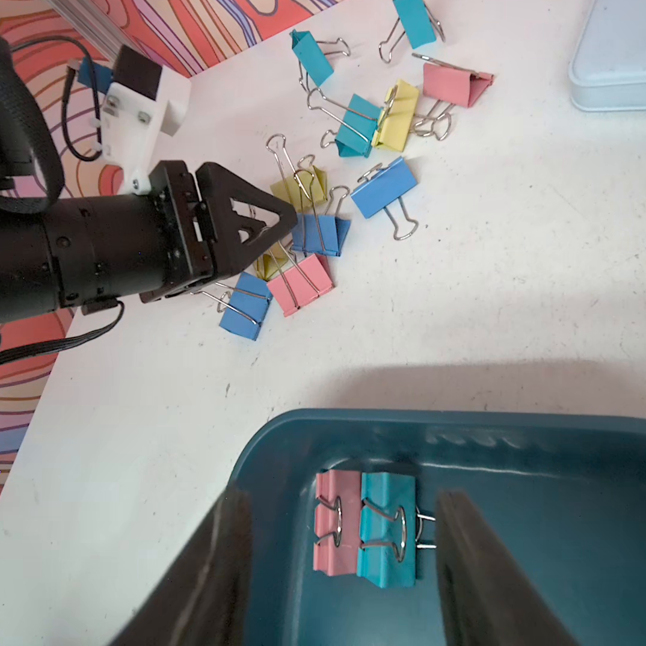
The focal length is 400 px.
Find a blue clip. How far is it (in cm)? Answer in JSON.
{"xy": [387, 559], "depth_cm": 21.5}
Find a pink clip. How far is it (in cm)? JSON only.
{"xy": [339, 484], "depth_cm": 24.2}
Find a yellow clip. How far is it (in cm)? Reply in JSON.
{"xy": [399, 108], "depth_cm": 35.3}
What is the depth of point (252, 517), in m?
0.243
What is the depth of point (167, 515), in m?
0.337
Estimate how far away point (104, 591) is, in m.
0.337
